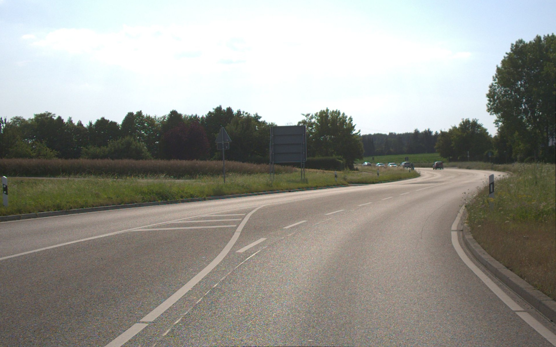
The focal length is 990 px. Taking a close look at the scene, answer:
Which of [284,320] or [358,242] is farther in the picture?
[358,242]

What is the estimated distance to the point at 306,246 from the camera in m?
17.8

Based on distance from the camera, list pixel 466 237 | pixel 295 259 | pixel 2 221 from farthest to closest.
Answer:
pixel 2 221 → pixel 466 237 → pixel 295 259

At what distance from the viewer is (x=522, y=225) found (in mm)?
20522

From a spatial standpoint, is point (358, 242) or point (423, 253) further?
point (358, 242)

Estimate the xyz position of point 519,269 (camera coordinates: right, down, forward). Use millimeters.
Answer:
(3214, 1313, 13099)

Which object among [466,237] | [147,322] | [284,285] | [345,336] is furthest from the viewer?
[466,237]

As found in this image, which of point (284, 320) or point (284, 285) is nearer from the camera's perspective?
point (284, 320)

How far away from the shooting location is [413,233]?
68.9 ft

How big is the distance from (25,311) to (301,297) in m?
3.06

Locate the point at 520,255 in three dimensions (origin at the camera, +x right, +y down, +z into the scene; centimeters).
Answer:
(341, 119, 1384)

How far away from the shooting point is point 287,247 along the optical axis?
1746 centimetres

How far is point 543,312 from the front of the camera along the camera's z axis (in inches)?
399

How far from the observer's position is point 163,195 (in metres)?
36.7

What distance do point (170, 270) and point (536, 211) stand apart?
33.3 feet

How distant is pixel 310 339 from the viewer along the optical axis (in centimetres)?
845

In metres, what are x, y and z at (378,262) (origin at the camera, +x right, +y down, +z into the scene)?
(1.53, 1.39, 14.91)

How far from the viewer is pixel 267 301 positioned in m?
10.8

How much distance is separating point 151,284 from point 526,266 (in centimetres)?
483

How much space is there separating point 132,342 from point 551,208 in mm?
16047

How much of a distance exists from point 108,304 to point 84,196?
70.9 ft

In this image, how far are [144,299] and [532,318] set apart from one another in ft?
13.3

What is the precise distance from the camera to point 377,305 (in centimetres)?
1071
